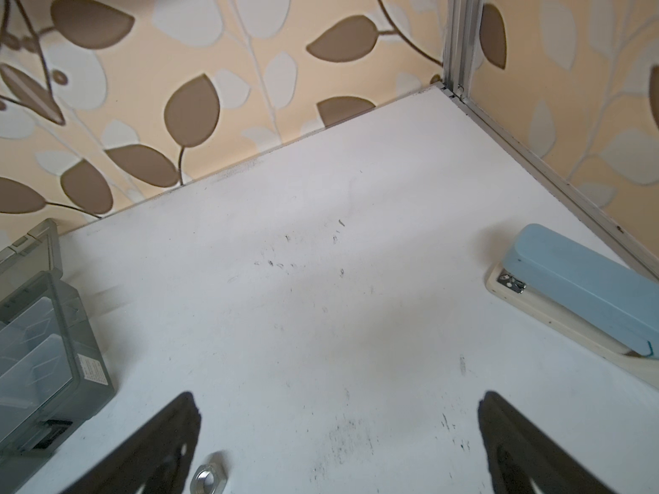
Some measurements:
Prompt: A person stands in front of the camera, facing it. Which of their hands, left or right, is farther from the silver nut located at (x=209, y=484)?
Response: left

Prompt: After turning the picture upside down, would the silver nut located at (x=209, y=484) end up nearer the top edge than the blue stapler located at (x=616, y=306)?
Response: yes

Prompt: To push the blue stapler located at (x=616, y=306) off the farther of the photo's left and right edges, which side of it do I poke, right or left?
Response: right

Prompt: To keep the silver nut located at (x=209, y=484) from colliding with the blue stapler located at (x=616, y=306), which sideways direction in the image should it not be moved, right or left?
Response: right

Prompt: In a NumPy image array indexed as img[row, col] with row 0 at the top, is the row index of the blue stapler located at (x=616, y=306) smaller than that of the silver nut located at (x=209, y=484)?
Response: yes

